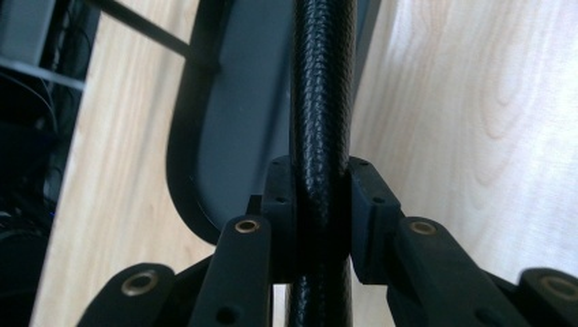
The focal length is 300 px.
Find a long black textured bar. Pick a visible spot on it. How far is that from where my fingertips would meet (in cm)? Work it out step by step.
Where the fingertips would meet: pixel (314, 183), depth ≈ 11.4 cm
Long black textured bar: pixel (319, 290), depth ≈ 8.8 cm
Ahead = object depth - fingertip depth = 8.8 - 11.4 = -2.6 cm
Right of the fingertips ≈ -0.1 cm
Down from the fingertips ≈ 3.0 cm
Straight-line distance = √(ahead² + right² + down²) = √((-2.6)² + (-0.1)² + 3.0²) = 4.0 cm
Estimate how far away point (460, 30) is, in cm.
19.8
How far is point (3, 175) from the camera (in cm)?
137.5
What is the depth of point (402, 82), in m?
0.212
